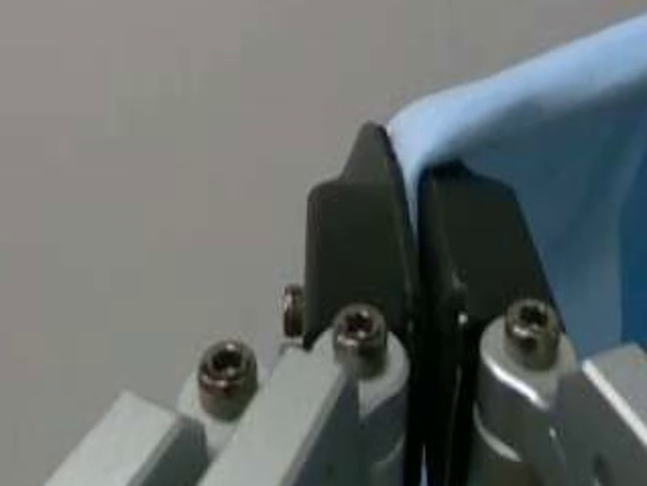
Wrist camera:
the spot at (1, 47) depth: 65.2 cm
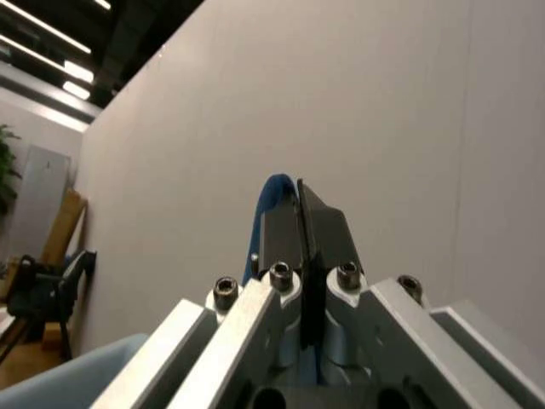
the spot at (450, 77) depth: 56.8 cm
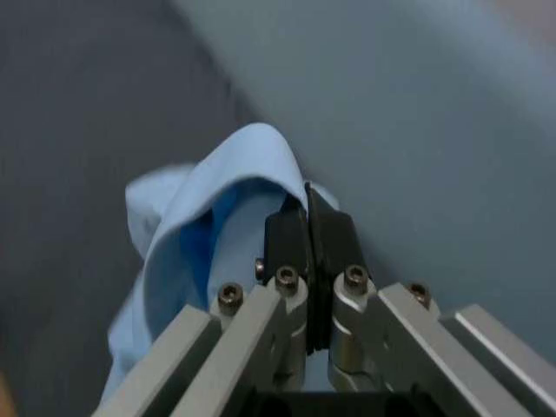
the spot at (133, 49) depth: 60.7 cm
